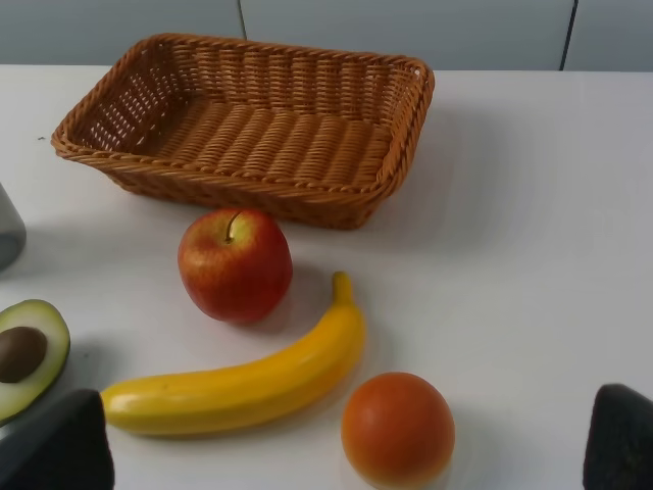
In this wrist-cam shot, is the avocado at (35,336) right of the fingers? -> no
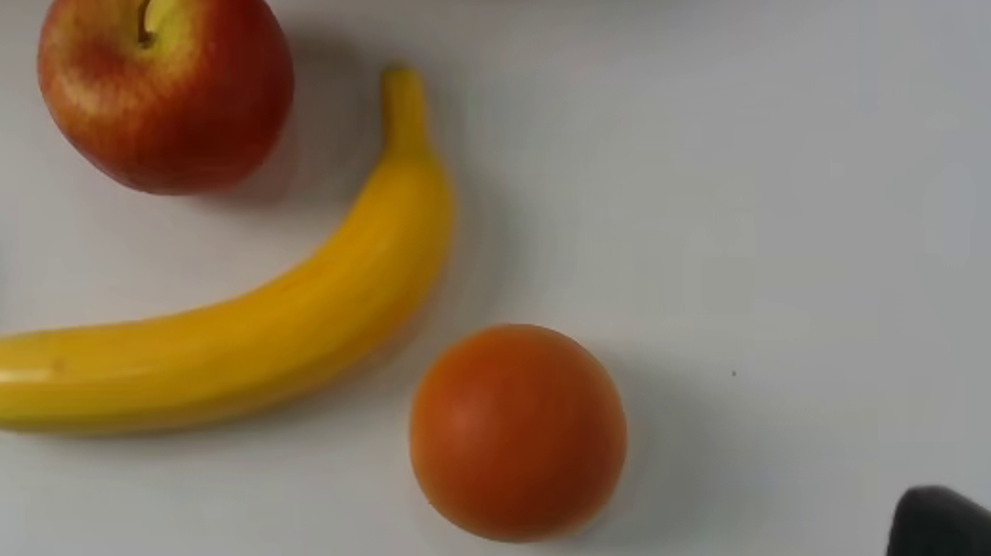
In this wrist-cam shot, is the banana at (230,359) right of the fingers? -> no
